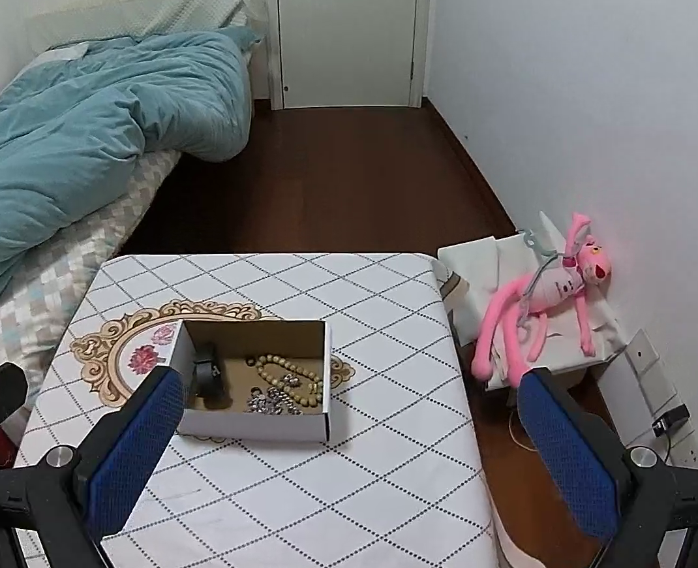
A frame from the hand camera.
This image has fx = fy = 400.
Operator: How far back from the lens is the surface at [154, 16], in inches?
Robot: 65.7
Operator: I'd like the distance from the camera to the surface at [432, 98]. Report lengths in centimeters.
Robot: 215.3
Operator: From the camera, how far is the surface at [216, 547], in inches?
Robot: 12.8
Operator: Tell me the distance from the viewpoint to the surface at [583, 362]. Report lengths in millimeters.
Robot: 771
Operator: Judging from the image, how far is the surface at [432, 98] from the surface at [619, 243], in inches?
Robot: 68.2
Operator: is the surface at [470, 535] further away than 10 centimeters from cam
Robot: yes
